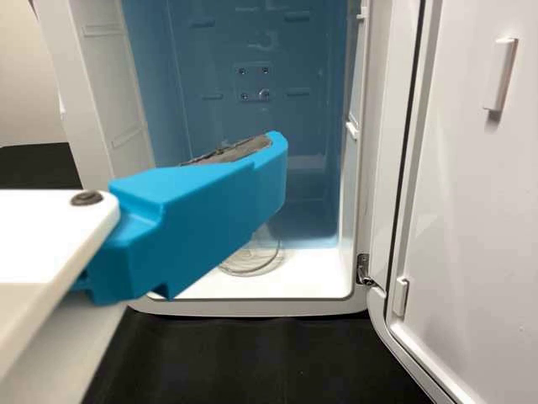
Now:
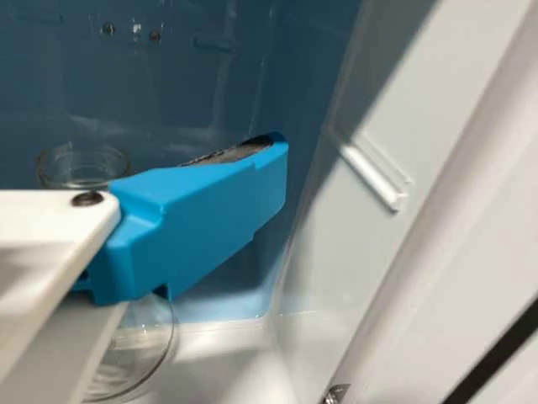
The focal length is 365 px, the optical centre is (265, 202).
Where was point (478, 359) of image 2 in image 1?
[395, 198]
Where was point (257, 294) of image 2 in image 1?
[334, 237]
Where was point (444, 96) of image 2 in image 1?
[360, 84]
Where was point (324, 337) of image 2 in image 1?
[350, 227]
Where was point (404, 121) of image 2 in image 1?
[356, 100]
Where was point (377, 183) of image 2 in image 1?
[353, 131]
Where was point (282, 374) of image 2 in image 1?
[342, 271]
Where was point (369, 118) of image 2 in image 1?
[351, 103]
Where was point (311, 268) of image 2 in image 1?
[346, 196]
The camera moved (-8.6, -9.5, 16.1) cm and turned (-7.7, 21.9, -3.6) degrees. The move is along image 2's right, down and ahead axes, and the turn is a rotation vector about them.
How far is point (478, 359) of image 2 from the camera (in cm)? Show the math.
Match in image 1: (395, 198)
Lens distortion: small
Corrected for the turn = (395, 198) rotated by (7.7, -21.9, 3.6) degrees = (252, 153)
Disparity in x = 252 − 478 = -226 px
Pixels from centre = 252 − 265 = -13 px
Depth = (focal length × move right − pixels from centre × move ahead) ÷ disparity = (365 × (-8.6) − (-13) × 16.1) ÷ (-226) = (-3139 − (-209.3)) ÷ (-226) = -2929.7 ÷ (-226) = 13.0 cm
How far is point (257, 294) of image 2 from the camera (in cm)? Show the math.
Match in image 1: (334, 237)
Lens distortion: small
Corrected for the turn = (334, 237) rotated by (7.7, -21.9, 3.6) degrees = (192, 187)
Disparity in y = 187 − 294 = -107 px
Pixels from centre = 187 − 202 = -15 px
Depth = (focal length × move down − pixels from centre × move ahead) ÷ disparity = (365 × (-9.5) − (-15) × 16.1) ÷ (-107) = (-3467.5 − (-241.5)) ÷ (-107) = -3226 ÷ (-107) = 30.1 cm
